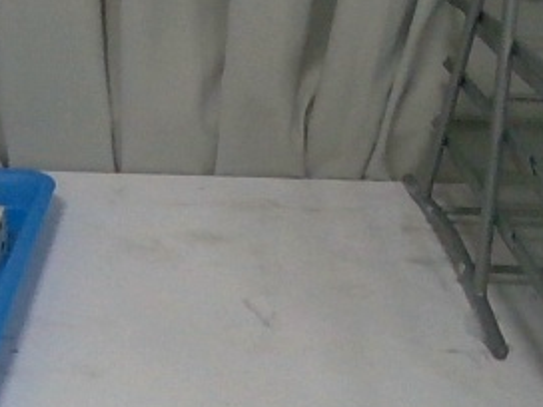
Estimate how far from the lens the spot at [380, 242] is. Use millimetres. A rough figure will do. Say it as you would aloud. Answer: Six hundred eighty-two millimetres.
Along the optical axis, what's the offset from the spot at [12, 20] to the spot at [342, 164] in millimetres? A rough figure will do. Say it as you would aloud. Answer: One hundred seven millimetres.
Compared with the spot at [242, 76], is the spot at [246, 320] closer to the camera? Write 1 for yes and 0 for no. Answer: 1
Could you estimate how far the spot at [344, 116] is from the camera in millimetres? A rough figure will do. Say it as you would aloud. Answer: Seven hundred thirty-two millimetres.
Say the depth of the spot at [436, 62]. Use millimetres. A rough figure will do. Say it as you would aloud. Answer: Seven hundred fifteen millimetres.
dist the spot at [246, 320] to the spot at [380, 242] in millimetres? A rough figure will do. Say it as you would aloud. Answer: One hundred sixty-three millimetres.
